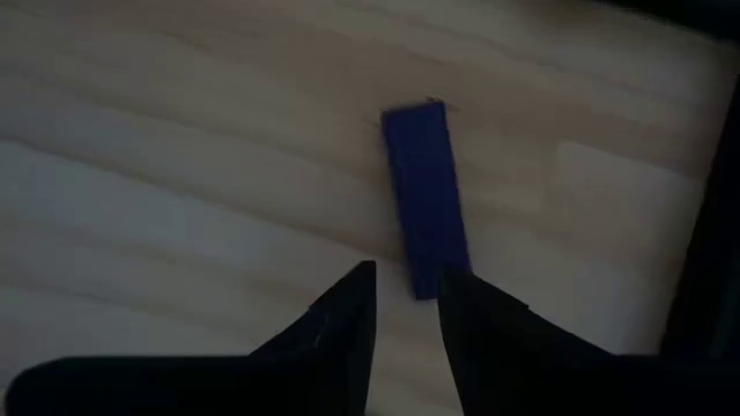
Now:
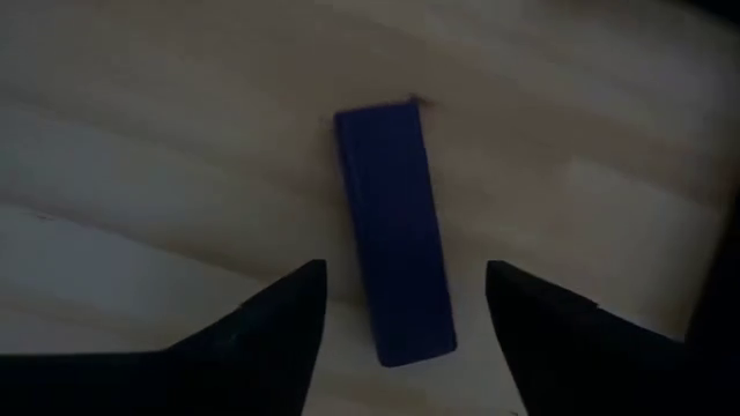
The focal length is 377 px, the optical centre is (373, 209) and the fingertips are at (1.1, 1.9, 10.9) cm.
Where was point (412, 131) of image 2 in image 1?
[439, 126]
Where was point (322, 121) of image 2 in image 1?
[364, 120]
